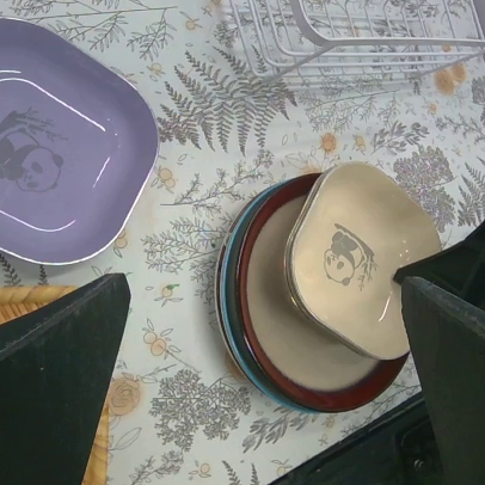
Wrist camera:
Relative to the photo, should the rack located at (320,10) be pushed down or up so it arrives at the cream rounded-square dish located at (361,228)?
down
Taking the rack located at (320,10) as the fixed target, in which direction, right or left, must the lilac dish located at (26,145) travel within the frame?
right
From the camera's point of view, does the lilac dish located at (26,145) need to move closer or farther to get to the rack located at (320,10)?
farther
What horizontal direction, left or right, takes the cream rounded-square dish located at (361,228) to the lilac dish located at (26,145) in this picture?
left
relative to the cream rounded-square dish located at (361,228), is the lilac dish located at (26,145) down or up in the photo
up
